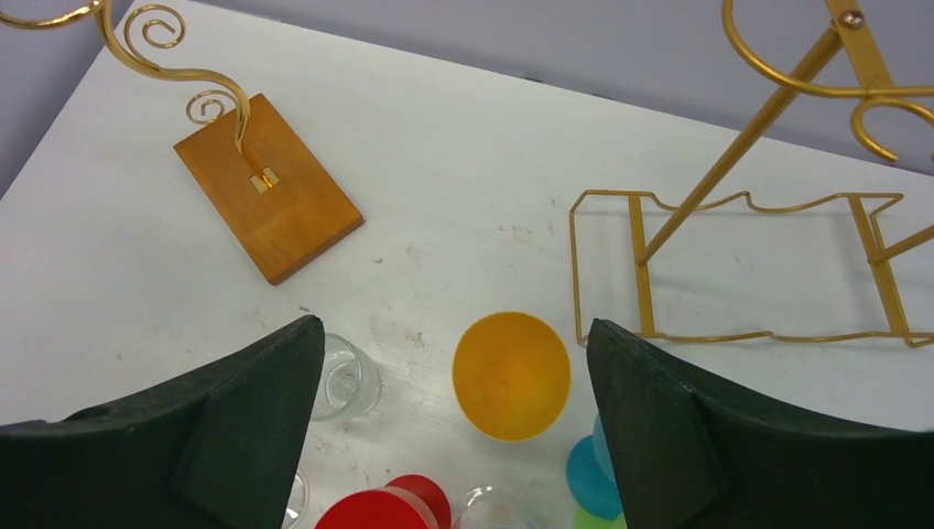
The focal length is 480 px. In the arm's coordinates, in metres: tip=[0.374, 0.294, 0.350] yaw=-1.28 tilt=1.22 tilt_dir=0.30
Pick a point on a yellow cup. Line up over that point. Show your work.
Yellow cup: pixel (510, 357)
Going straight down, the gripper lands at: (463, 385)
Gap right in the picture ≈ 0.034 m
Gap up in the picture ≈ 0.021 m
Picture right, in the arm's axes = (cos(yaw), sin(yaw)) = (cos(-1.28), sin(-1.28)) = (0.287, -0.958)
Picture up, in the arm's axes = (-sin(yaw), cos(yaw)) = (0.958, 0.287)
Move = gap right × picture right + gap up × picture up = 0.034 × (0.287, -0.958) + 0.021 × (0.958, 0.287) = (0.030, -0.027) m
New position = tip + move = (0.374, 0.294) + (0.030, -0.027) = (0.404, 0.267) m
Distance to move = √(0.030² + (-0.027)²) = 0.040 m
Lined up to begin with (within 0.02 m)? 0.040 ≥ 0.02, so no
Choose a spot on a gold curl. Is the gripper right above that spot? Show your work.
Gold curl: pixel (877, 101)
Going straight down, the gripper lands at: (463, 385)
Gap right in the picture ≈ 0.167 m
Gap up in the picture ≈ 0.091 m
Picture right, in the arm's axes = (cos(yaw), sin(yaw)) = (cos(-1.28), sin(-1.28)) = (0.287, -0.958)
Picture up, in the arm's axes = (-sin(yaw), cos(yaw)) = (0.958, 0.287)
Move = gap right × picture right + gap up × picture up = 0.167 × (0.287, -0.958) + 0.091 × (0.958, 0.287) = (0.135, -0.134) m
New position = tip + move = (0.374, 0.294) + (0.135, -0.134) = (0.509, 0.160) m
Distance to move = √(0.135² + (-0.134)²) = 0.190 m
Lined up (within 0.02 m)? 0.190 ≥ 0.02, so no
